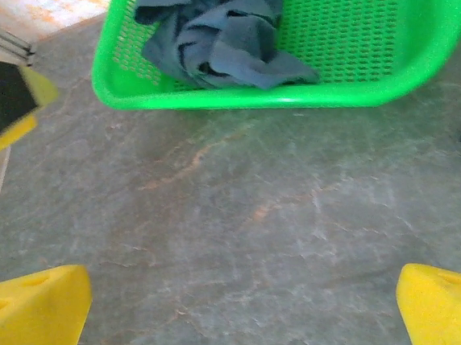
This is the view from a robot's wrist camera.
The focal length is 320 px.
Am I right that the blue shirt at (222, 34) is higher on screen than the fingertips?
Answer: Yes
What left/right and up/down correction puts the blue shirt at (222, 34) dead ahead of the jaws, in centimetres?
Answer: Left by 1.8 cm and up by 5.2 cm
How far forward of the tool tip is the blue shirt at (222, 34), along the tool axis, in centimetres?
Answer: 22.3 cm
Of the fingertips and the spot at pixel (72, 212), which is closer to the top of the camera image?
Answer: The spot at pixel (72, 212)
